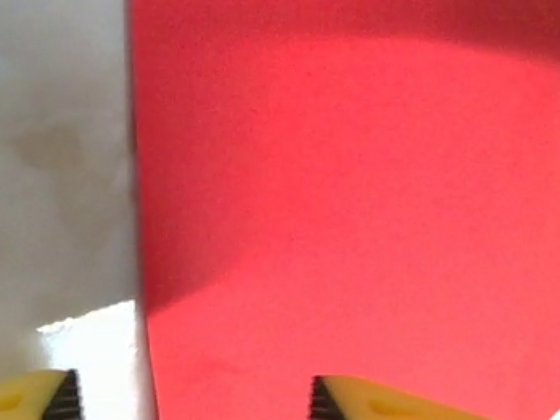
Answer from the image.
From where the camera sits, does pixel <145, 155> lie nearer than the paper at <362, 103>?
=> Yes
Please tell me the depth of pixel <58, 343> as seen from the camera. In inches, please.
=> 3.9 in
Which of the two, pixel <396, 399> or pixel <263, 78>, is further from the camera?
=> Pixel <263, 78>
